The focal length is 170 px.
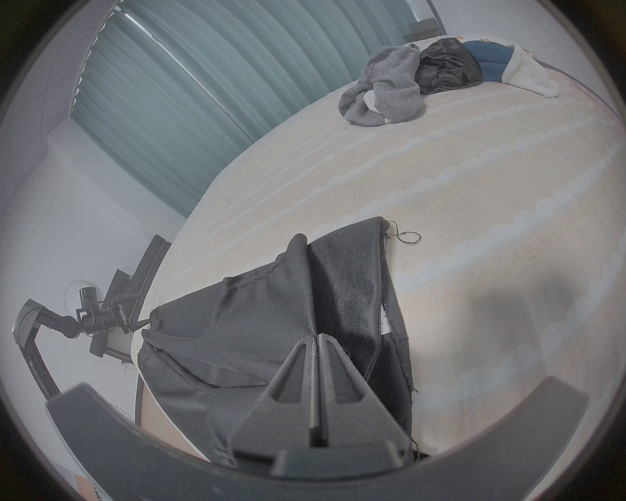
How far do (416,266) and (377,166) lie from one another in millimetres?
137

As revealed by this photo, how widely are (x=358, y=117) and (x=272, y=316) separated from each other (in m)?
0.355

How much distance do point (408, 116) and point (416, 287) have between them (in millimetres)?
267

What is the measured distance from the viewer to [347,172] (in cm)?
20.9

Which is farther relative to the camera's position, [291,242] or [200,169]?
[200,169]

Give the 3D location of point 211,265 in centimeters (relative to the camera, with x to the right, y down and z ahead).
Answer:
(-19.9, 2.8, 30.1)

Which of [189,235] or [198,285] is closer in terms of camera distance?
[198,285]

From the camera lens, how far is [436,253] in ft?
0.341

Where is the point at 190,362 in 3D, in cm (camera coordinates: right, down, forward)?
(-16.9, 15.5, 17.5)

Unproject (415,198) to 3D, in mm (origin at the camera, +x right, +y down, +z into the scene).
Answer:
(93, -47, 135)

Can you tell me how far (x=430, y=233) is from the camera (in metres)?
0.114

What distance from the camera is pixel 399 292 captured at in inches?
4.22

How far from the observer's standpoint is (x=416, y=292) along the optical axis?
100mm

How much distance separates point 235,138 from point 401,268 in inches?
72.65

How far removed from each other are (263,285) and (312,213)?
10.0 cm

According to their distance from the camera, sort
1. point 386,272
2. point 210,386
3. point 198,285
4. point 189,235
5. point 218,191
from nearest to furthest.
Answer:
point 386,272 → point 210,386 → point 198,285 → point 189,235 → point 218,191

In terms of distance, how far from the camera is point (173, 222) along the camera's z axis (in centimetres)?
202.6

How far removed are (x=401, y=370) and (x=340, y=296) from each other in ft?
0.202

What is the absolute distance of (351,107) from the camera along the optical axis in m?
0.298

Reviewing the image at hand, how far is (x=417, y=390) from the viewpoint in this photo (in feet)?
0.226

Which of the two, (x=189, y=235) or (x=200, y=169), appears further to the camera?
(x=200, y=169)

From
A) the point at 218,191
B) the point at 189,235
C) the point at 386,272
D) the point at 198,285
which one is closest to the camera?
the point at 386,272

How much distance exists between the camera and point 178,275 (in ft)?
1.418
